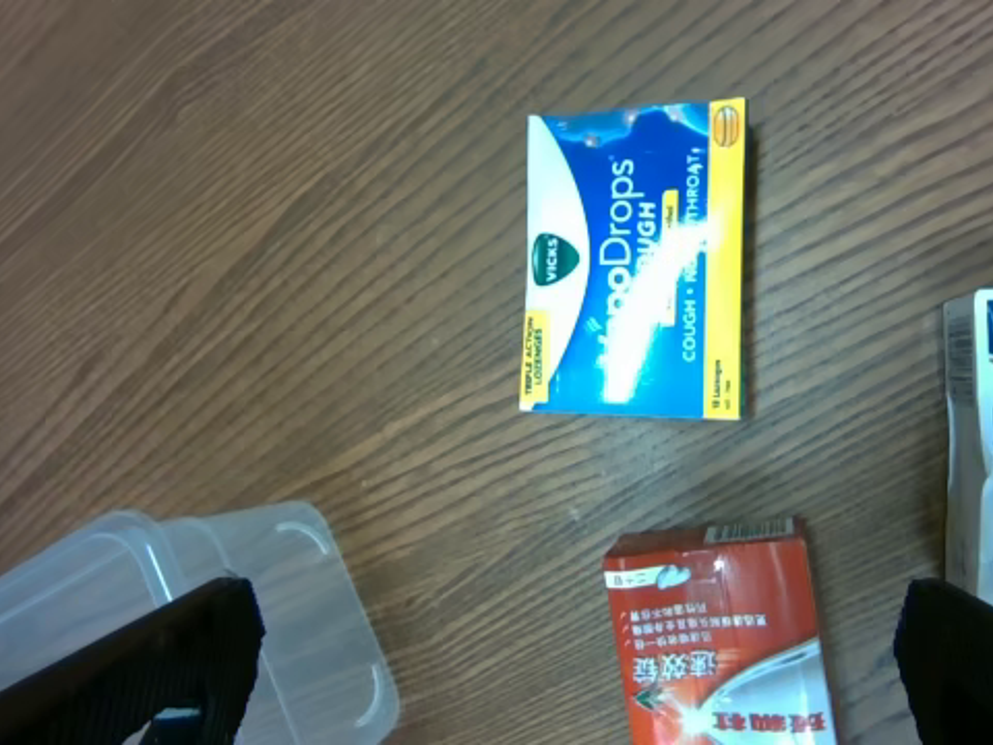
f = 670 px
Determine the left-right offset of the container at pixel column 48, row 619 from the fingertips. Best guess: 29.0 cm to the left.
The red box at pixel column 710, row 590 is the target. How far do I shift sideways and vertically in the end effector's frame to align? In the tool frame, pointing the fingers straight at the red box at pixel column 710, row 590 calls for a shift of 4.7 cm to the right and 9.1 cm down.
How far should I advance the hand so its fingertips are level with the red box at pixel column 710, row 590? Around 10.4 cm forward.
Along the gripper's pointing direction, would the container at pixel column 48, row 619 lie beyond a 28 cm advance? No
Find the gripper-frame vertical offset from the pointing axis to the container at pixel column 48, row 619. The TCP, moving up or down in the end effector's frame to center on the container at pixel column 48, row 619, needs to go 20.8 cm down.
